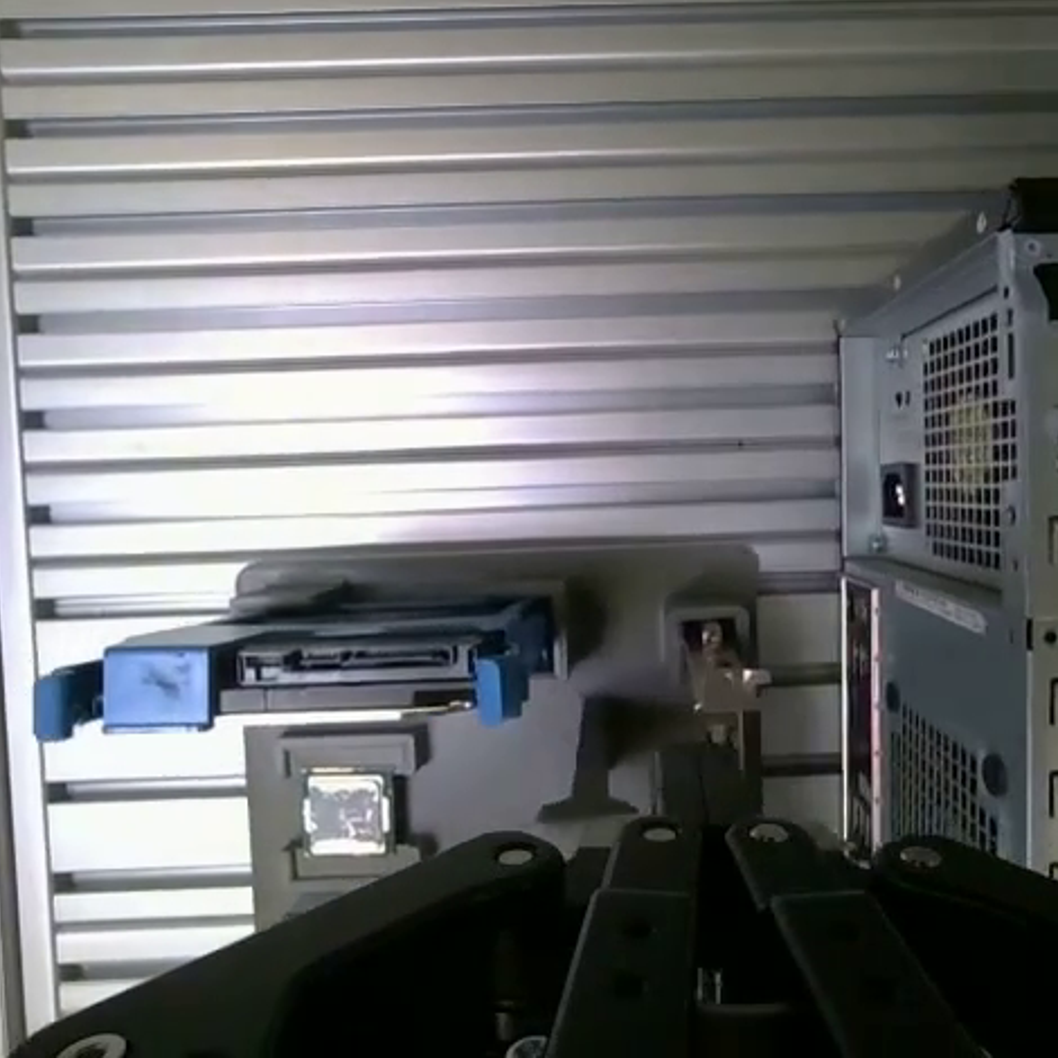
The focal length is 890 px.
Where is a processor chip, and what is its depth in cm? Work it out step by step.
Position in the image: (347, 804)
Edge pixels: (302, 813), (390, 813)
Apparent size = 390 − 302 = 88 px
Actual size ≈ 3.6 cm
Distance from the camera = focal length × actual size ÷ apparent size = 890 × 3.6 ÷ 88 = 36.4 cm
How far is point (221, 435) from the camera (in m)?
0.372
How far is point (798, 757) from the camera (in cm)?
38.3
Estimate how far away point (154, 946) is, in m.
0.382
